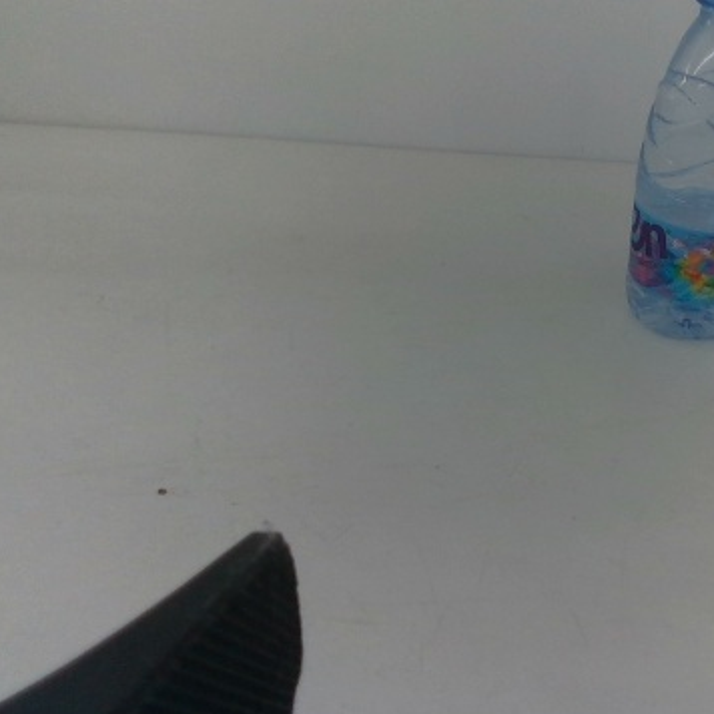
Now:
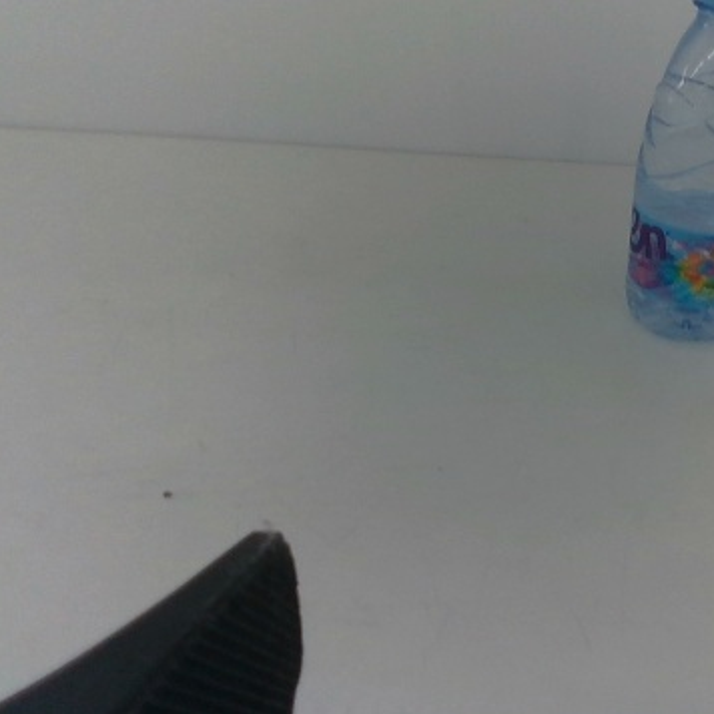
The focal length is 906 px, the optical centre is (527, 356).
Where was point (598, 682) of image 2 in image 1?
[596, 683]
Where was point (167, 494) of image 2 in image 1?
[162, 491]
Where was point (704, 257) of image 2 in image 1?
[705, 256]
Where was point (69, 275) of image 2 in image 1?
[66, 271]
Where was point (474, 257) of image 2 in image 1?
[474, 255]
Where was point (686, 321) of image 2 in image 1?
[687, 320]
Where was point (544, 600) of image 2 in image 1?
[542, 600]
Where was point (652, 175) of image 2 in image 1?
[654, 173]
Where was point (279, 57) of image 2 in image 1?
[279, 52]
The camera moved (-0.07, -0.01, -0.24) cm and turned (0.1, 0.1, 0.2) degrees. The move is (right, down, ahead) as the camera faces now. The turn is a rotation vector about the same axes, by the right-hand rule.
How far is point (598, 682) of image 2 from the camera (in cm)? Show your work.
Same point in image 1: (596, 683)
Lens distortion: small
Without the rotation = (596, 683) rotated by (-0.1, -0.1, -0.2) degrees = (596, 685)
Disparity in y = 685 - 682 = 3 px, too small to triangulate
Depth ≈ 29.1 cm
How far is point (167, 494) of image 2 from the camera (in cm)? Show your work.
Same point in image 1: (162, 491)
Lens distortion: small
Without the rotation = (162, 491) rotated by (-0.1, -0.1, -0.2) degrees = (161, 494)
Disparity in x = 161 - 167 = -6 px, too small to triangulate
Depth ≈ 34.9 cm
